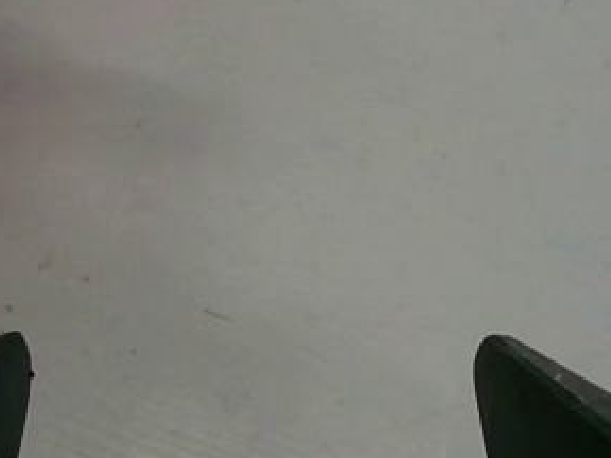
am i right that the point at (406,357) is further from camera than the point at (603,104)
No
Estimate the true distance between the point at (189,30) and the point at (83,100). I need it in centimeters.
Approximately 5.4 centimetres
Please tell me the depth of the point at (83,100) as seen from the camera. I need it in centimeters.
Approximately 31.7 centimetres
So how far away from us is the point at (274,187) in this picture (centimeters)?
Approximately 31.6 centimetres
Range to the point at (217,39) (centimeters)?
Approximately 34.1 centimetres
